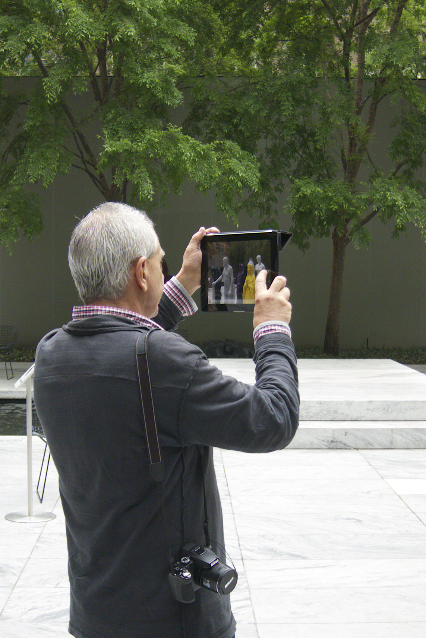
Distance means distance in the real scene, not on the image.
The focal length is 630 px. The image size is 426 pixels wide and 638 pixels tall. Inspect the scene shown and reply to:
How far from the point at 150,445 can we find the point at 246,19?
41.6 ft

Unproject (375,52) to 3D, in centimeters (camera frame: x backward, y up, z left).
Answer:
(-1147, 486, -296)

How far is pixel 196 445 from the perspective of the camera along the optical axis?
5.21 feet

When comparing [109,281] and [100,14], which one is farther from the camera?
[100,14]

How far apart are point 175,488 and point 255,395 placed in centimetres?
30

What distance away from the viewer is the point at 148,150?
10456 mm

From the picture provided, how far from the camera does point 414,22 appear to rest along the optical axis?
562 inches

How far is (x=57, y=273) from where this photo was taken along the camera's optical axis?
17136 mm

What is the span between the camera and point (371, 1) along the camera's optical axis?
11.7m

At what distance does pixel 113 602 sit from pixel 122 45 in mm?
10197

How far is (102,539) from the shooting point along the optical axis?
156 centimetres

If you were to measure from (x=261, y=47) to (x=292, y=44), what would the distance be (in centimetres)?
87

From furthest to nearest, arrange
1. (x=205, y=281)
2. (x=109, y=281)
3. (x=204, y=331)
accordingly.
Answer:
(x=204, y=331) > (x=205, y=281) > (x=109, y=281)

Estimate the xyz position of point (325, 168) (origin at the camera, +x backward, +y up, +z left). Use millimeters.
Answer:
(-13433, 3215, -2386)

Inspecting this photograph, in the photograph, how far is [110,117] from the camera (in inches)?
432

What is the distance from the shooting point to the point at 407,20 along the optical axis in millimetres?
14013

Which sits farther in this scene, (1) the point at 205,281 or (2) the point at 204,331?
(2) the point at 204,331

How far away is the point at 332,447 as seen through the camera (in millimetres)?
7026

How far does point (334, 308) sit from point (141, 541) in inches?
561

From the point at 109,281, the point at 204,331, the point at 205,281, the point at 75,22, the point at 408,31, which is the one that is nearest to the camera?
the point at 109,281

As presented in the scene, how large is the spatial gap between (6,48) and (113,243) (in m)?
9.57

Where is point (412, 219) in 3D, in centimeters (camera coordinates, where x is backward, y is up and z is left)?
(-1199, 189, -378)

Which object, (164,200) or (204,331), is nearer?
(164,200)
